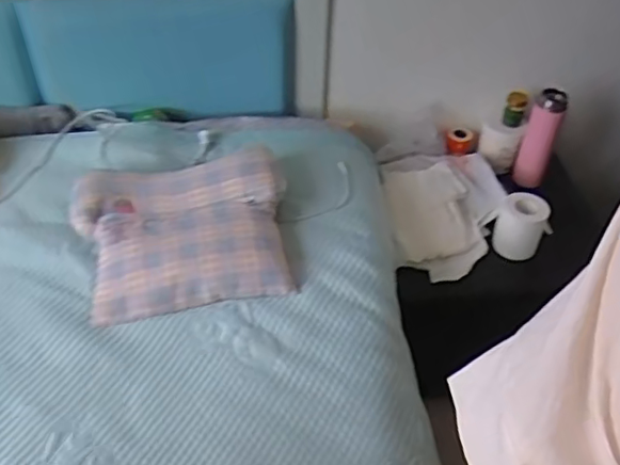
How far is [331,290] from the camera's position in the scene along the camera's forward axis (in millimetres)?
965

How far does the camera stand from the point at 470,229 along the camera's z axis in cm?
124.4

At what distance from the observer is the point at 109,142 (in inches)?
44.37

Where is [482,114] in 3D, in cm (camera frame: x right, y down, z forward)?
(37.9, -25.9, 138.3)

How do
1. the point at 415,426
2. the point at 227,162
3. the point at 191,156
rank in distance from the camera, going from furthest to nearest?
the point at 191,156
the point at 227,162
the point at 415,426

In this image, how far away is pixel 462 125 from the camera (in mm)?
1377

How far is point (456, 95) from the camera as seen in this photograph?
133.7 centimetres

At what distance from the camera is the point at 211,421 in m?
0.824

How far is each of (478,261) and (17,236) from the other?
2.671ft

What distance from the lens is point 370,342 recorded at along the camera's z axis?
0.903m

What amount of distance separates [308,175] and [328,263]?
0.238m

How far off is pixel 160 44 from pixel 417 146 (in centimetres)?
58.2

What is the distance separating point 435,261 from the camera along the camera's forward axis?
120.1 centimetres

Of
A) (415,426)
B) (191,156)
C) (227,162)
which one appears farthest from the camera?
(191,156)

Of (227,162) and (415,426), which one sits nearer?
(415,426)

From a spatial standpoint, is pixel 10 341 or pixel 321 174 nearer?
pixel 10 341

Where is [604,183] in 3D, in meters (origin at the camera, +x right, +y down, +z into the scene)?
(0.657, -0.108, 1.408)

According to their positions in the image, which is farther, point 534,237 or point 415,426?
point 534,237

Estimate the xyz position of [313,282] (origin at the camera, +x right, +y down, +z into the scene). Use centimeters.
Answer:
(0.5, 7.6, 96.9)

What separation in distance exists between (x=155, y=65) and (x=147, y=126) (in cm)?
11.2

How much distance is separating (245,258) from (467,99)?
68.3cm

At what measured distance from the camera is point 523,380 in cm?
33.5

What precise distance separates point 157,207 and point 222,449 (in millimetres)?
411
